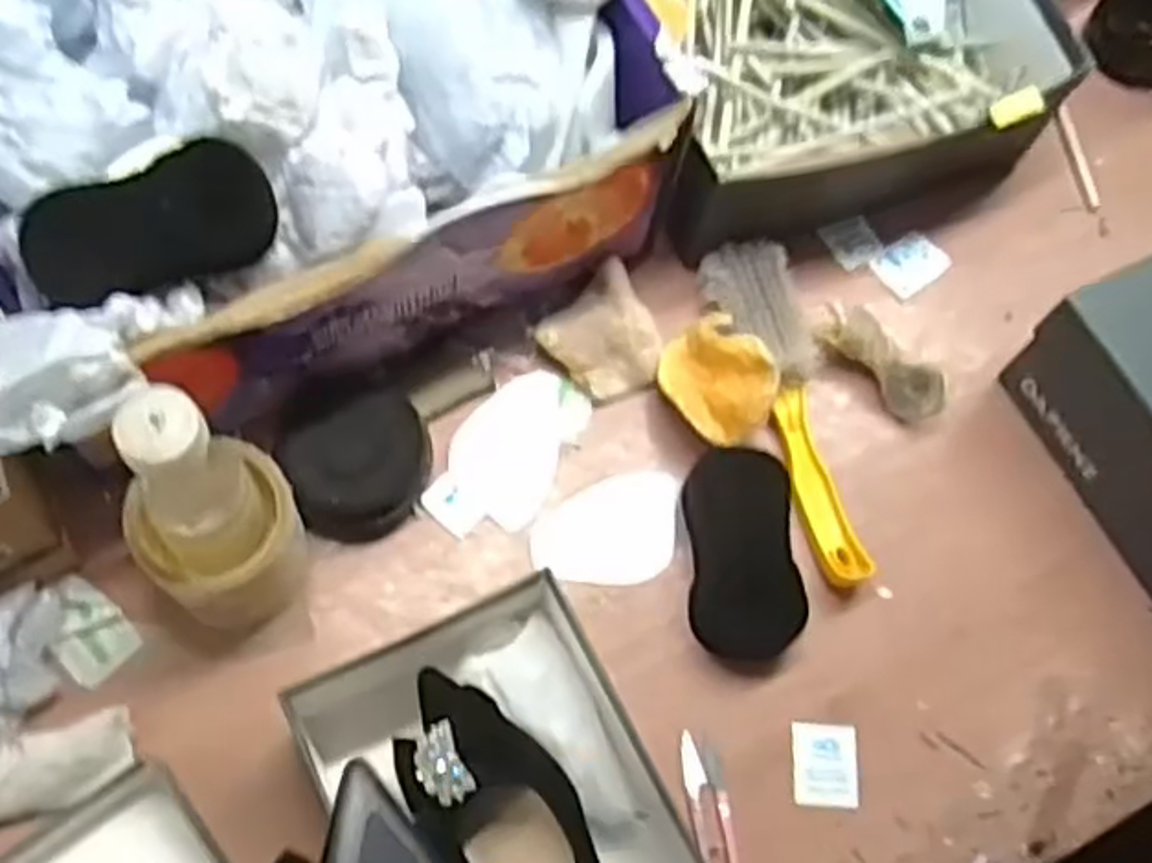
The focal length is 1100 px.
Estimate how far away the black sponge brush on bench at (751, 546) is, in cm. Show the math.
Edge pixels: (735, 446), (753, 675)
True span across the line of sight ≈ 13.7 cm
Span in the image = √((753 − 735)² + (675 − 446)²) = 230 px
Distance from the camera = focal length × true span / span in the image = 1100 × 13.7 / 230 = 65.5 cm
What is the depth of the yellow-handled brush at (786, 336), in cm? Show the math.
Edge pixels: (732, 245), (853, 594)
True span across the line of sight ≈ 23.0 cm
Span in the image = √((853 − 732)² + (594 − 245)²) = 369 px
Distance from the camera = focal length × true span / span in the image = 1100 × 23.0 / 369 = 68.6 cm
